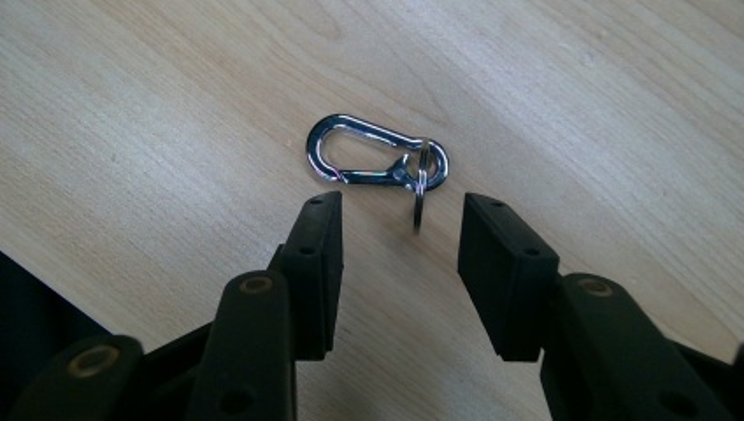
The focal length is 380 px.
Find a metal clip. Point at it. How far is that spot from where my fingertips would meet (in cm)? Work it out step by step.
Where the fingertips would meet: pixel (401, 232), depth ≈ 11.2 cm
Metal clip: pixel (395, 176), depth ≈ 13.2 cm
Forward = object depth − fingertip depth = 13.2 − 11.2 = 2.0 cm
Right of the fingertips ≈ 0.0 cm
Down from the fingertips ≈ -1.8 cm
Straight-line distance = √(forward² + right² + down²) = √(2.0² + 0.0² + (-1.8)²) = 2.7 cm
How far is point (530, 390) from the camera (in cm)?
13.6
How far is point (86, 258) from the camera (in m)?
0.14
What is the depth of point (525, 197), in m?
0.13
